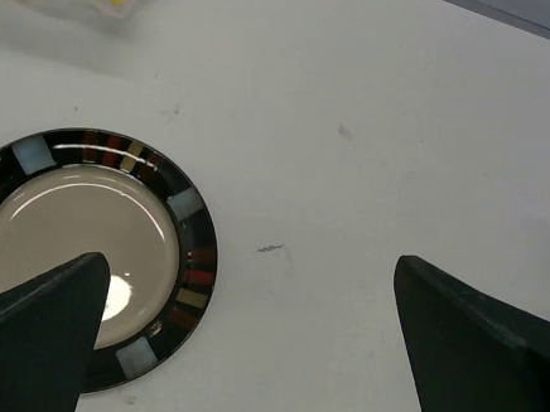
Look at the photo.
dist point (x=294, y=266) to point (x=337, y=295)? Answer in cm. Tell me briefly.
That's roughly 5.3 centimetres.

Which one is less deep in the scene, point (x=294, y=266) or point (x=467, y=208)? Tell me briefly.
That's point (x=294, y=266).

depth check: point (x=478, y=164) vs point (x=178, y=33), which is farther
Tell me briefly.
It would be point (x=478, y=164).

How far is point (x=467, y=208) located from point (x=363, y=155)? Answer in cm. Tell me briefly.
My estimate is 14.6 centimetres.

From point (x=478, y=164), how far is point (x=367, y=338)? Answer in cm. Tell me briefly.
Best guess: 28.3 centimetres.

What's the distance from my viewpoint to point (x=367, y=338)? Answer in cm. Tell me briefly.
49.3 centimetres, roughly.

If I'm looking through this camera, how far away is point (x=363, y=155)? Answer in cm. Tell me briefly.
Its depth is about 56.9 centimetres.

